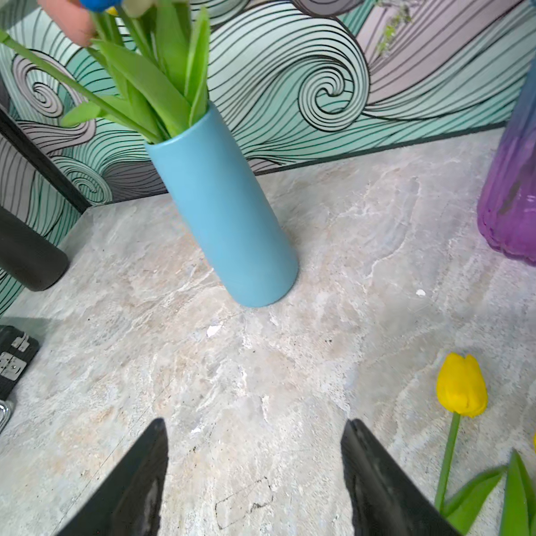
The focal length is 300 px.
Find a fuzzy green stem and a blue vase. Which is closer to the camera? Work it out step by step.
Fuzzy green stem: pixel (455, 416), depth ≈ 23.2 cm
Blue vase: pixel (199, 162), depth ≈ 26.1 cm
Comparison: 23.2 < 26.1
Answer: fuzzy green stem
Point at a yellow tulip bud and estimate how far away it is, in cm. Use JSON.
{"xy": [462, 389], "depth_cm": 23.2}
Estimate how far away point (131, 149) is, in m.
0.694
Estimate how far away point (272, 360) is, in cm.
34.4
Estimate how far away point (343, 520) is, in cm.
23.6
